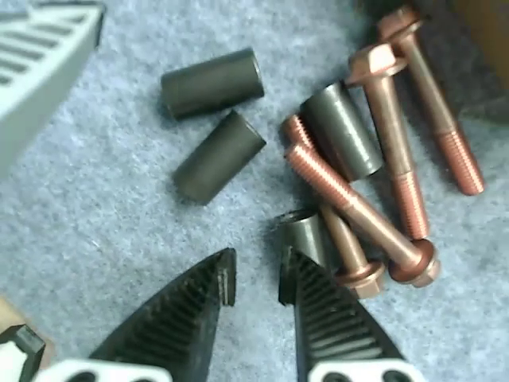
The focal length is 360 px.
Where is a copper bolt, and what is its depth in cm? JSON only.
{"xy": [414, 266], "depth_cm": 13.4}
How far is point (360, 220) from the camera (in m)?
0.131
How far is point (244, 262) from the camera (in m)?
0.149
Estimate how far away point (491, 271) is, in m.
0.148
